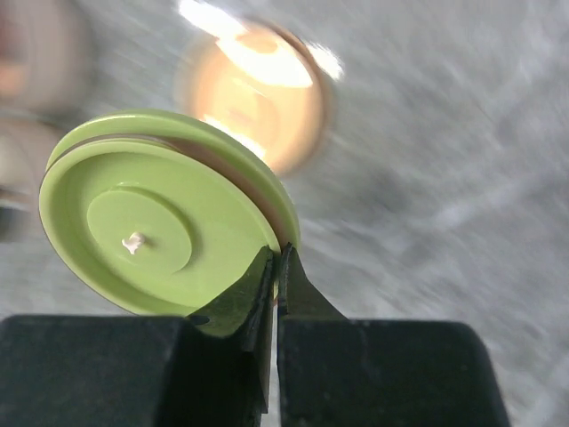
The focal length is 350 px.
- Say whether the green lid near (151, 231) is located less than 9 inches from the camera that shot this. Answer in JSON.
- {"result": true}
- Please tell me the depth of the surface at (366, 189) as seen from the camera. I need it in inches. Roughly is fine. Answer in JSON.
- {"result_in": 10}
- When you look at this picture and think about how far things are from the camera, which would you say is nearer, the surface at (473, 198) or the surface at (34, 168)? Answer in JSON.
- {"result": "surface at (473, 198)"}
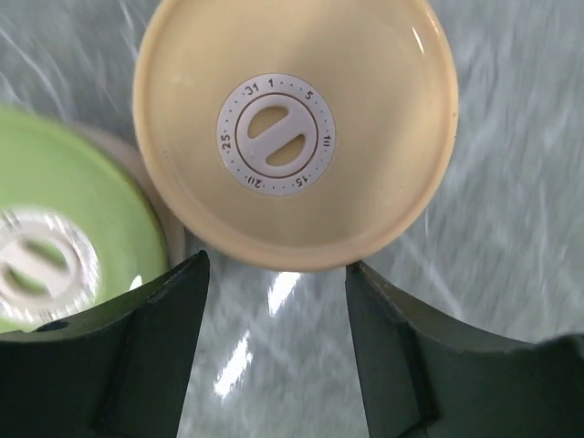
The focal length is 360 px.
- Say whether the green-lidded tin near (54, 228) is located less than 2.4 inches from the camera that shot this. Answer in JSON.
- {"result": false}
- Please tell me the depth of the surface at (323, 230) as seen from the camera. I need it in inches. Roughly is fine. Answer in JSON.
- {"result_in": 5}
- When you look at this picture and think about how far things are from the camera, which would you say is nearer, the surface at (272, 377) or the surface at (413, 109)? Answer in JSON.
- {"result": "surface at (413, 109)"}
